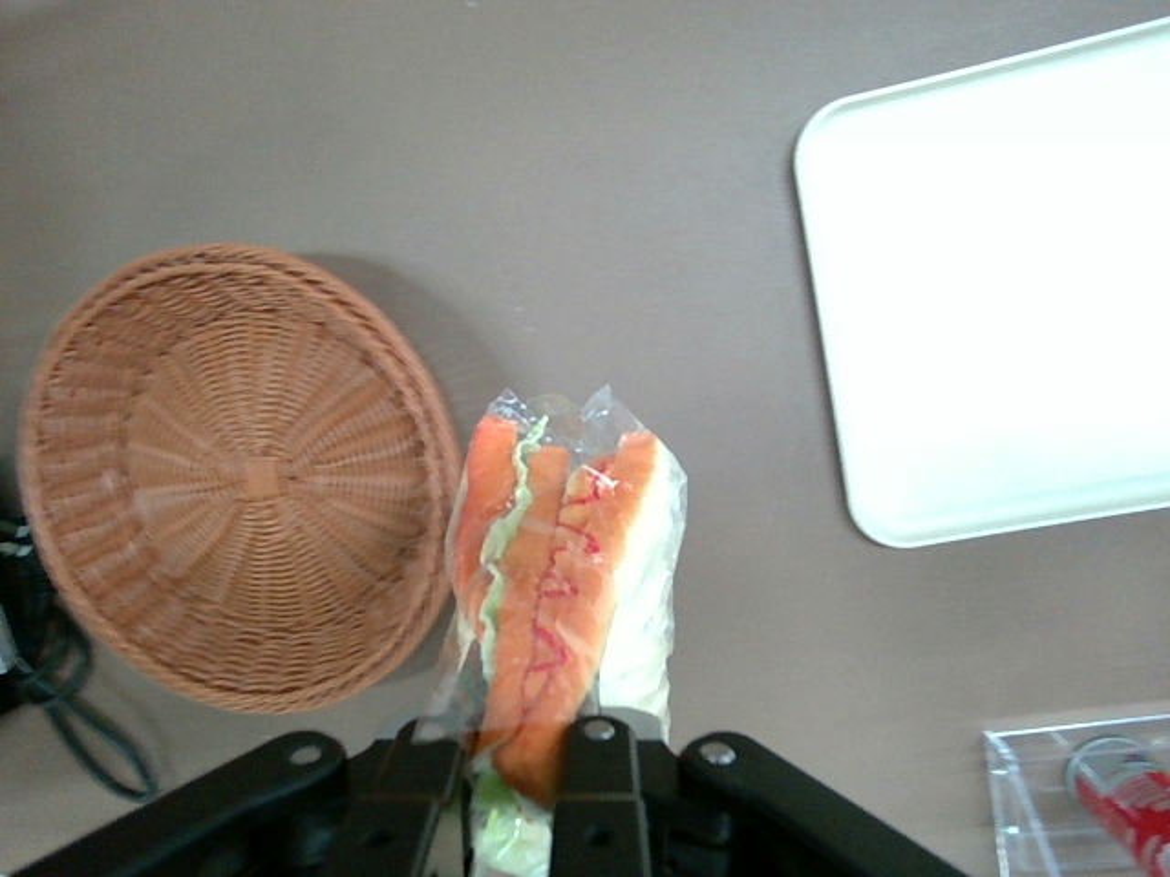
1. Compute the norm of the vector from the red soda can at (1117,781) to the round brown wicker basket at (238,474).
about 22.9 in
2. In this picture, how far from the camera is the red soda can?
about 16.7 in
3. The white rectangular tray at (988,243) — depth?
about 16.0 in
